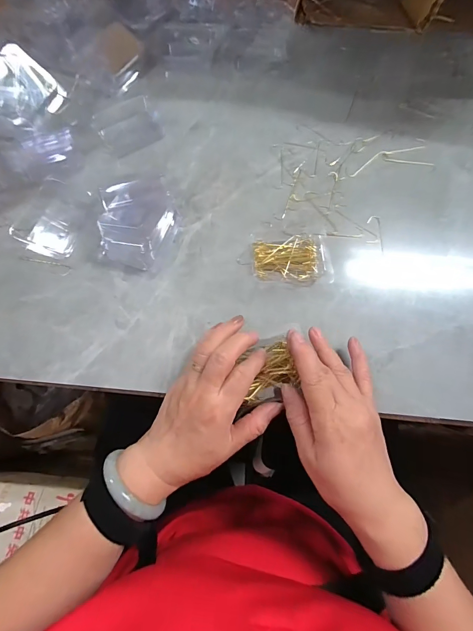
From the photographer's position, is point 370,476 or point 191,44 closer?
point 370,476

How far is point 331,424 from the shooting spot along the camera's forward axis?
261 mm

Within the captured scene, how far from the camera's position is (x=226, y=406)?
28.0 cm

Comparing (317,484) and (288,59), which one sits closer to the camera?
(317,484)

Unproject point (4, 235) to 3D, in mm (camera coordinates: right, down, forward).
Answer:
(-261, -91, 372)

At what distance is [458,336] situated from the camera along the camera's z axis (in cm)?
34.2

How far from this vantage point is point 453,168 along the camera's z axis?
403 millimetres

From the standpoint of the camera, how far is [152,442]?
295mm

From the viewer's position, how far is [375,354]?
0.338m

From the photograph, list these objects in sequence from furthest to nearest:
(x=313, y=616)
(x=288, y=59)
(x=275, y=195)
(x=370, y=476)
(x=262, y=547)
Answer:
(x=288, y=59) → (x=275, y=195) → (x=262, y=547) → (x=370, y=476) → (x=313, y=616)

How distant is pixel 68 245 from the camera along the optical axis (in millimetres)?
378

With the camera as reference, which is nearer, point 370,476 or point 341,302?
point 370,476

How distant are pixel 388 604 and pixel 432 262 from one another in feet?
1.056

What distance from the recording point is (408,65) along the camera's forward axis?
45.3cm

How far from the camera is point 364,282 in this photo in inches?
14.03

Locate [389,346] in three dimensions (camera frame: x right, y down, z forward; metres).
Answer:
(0.158, 0.031, 0.339)

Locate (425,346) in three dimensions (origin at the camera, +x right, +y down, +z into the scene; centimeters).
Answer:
(19.4, 3.1, 33.7)

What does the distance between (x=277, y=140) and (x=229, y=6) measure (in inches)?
10.34

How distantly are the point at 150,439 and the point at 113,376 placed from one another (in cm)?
7.7

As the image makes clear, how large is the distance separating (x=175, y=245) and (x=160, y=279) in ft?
0.145

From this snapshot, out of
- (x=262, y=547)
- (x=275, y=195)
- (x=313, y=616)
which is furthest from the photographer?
(x=275, y=195)

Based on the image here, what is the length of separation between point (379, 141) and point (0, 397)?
2.567ft

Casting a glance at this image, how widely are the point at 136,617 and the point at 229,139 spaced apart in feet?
1.509
